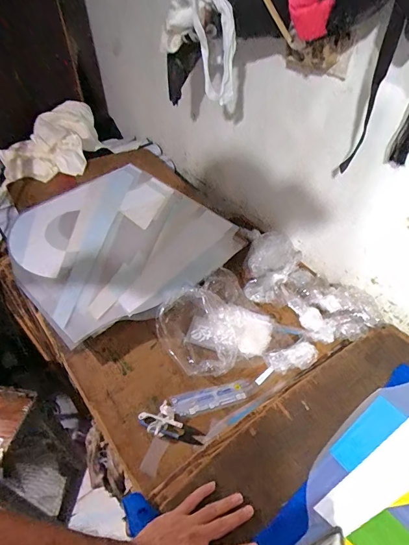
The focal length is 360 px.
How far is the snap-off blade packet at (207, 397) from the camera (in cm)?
69.0
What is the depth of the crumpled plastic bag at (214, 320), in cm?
73.7
